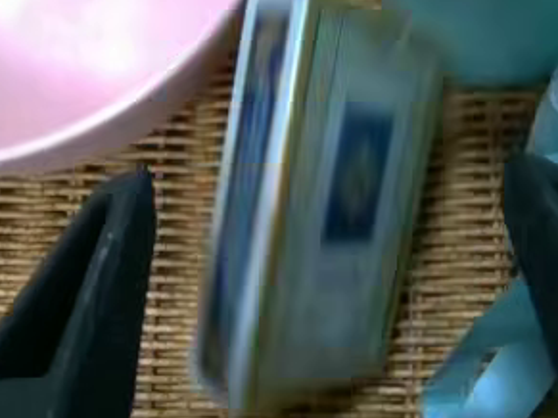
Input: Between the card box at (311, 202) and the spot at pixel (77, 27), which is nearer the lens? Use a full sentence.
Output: Between the spot at pixel (77, 27) and the card box at (311, 202), the one more in the foreground is the card box at (311, 202).
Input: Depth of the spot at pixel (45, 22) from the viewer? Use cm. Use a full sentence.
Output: The camera sees the spot at pixel (45, 22) at a depth of 21.4 cm.
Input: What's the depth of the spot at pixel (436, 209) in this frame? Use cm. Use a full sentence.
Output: The camera sees the spot at pixel (436, 209) at a depth of 20.5 cm.
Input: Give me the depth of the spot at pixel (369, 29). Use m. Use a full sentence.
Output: From the lens, the spot at pixel (369, 29) is about 0.148 m away.
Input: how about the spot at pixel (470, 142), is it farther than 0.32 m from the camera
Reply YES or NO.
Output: NO.
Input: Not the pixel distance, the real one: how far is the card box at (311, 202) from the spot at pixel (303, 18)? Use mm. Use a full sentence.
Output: Measured point to point, the card box at (311, 202) and the spot at pixel (303, 18) are 42 mm apart.
